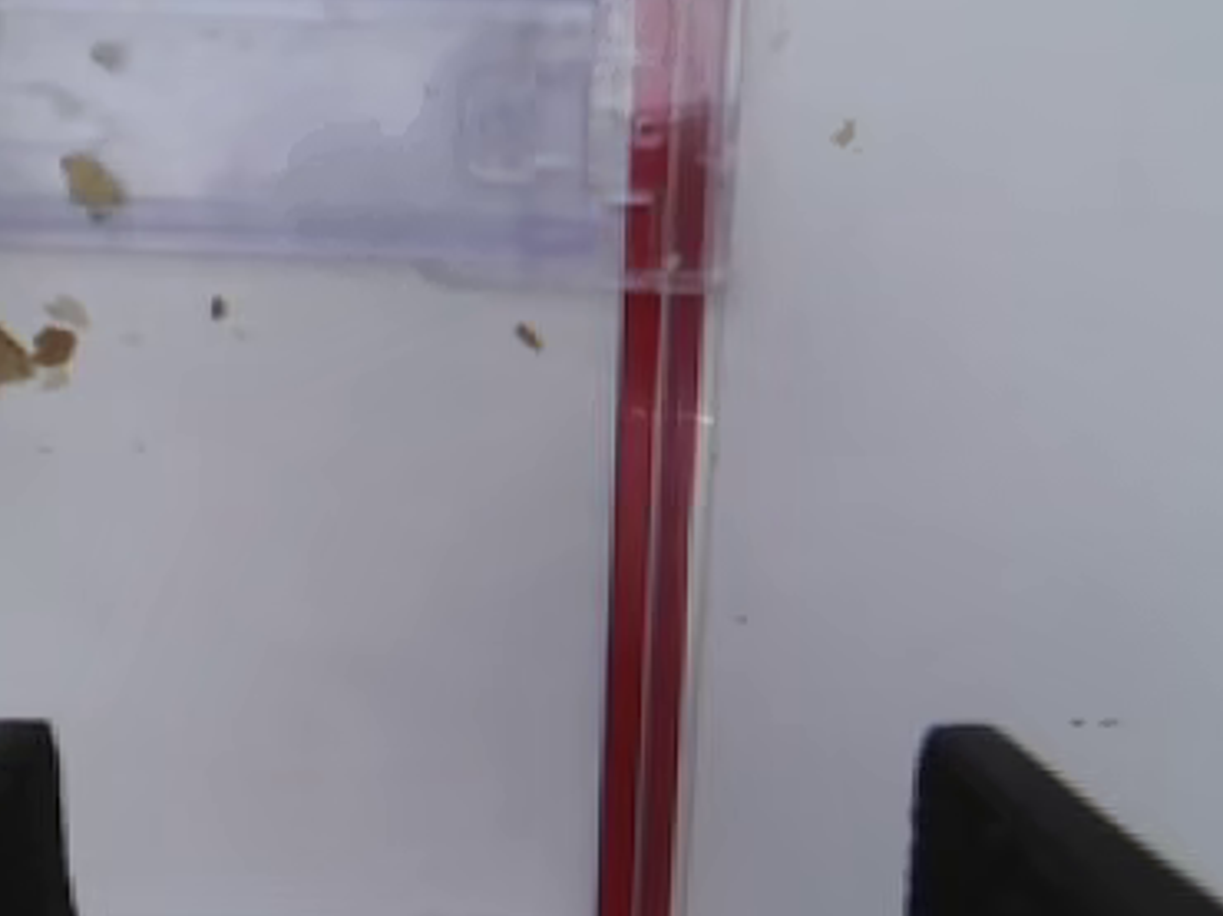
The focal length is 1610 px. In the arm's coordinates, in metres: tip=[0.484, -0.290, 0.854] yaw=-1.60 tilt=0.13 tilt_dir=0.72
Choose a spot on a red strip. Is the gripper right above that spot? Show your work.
Red strip: at (672, 322)
Where the gripper would land: (548, 474)
Error right in the image ≈ 0.015 m
Error up in the image ≈ 0.020 m
Image right, in the arm's axes = (cos(yaw), sin(yaw)) = (cos(-1.60), sin(-1.60)) = (-0.029, -1.000)
Image up, in the arm's axes = (-sin(yaw), cos(yaw)) = (1.000, -0.029)
Move = error right · image right + error up · image up = 0.015 · (-0.029, -1.000) + 0.020 · (1.000, -0.029) = (0.020, -0.016) m
New position = tip + move = (0.484, -0.290) + (0.020, -0.016) = (0.504, -0.306) m
Length of the move = √(0.020² + (-0.016)²) = 0.026 m
Lined up (within 0.02 m)? 0.026 ≥ 0.02, so no
